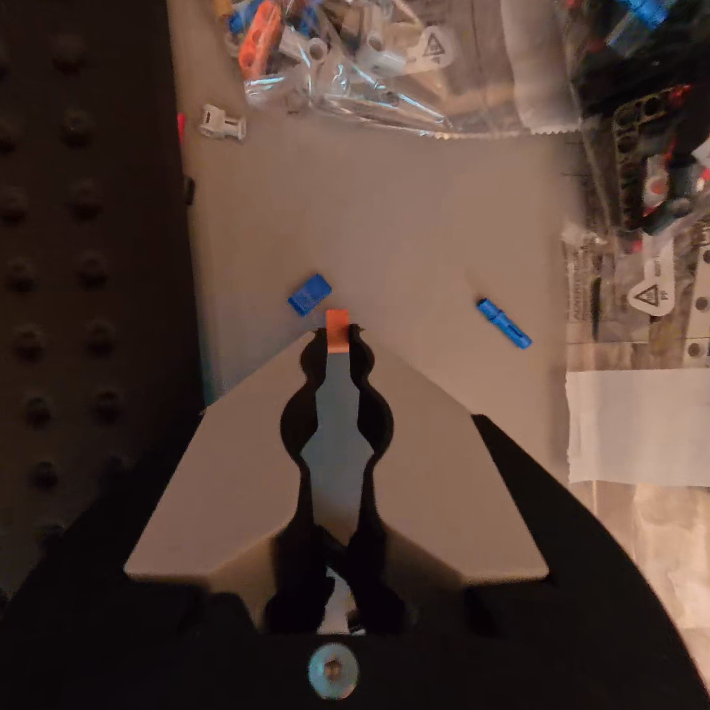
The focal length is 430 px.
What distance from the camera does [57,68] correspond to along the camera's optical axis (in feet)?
0.44

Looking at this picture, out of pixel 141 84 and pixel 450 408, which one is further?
pixel 141 84

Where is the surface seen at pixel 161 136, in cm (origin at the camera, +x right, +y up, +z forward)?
(-6.5, 7.2, 14.4)

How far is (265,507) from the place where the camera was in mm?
72

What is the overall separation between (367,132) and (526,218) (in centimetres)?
6.6

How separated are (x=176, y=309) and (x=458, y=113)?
0.399 feet

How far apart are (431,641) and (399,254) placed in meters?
0.13

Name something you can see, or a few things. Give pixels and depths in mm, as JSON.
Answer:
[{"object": "blue pin", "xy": [506, 327], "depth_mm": 160}]

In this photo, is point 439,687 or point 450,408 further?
point 450,408

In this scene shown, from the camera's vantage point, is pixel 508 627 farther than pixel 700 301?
No

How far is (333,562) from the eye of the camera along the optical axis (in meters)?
0.16

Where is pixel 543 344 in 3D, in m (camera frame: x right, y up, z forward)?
(0.070, 0.003, 0.165)

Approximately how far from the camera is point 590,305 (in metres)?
0.16

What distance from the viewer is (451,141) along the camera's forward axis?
0.528ft

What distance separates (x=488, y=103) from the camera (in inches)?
6.29

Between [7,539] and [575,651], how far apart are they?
17.0 centimetres

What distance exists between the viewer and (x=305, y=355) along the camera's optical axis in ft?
0.38

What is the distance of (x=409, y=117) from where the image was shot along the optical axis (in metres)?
0.16
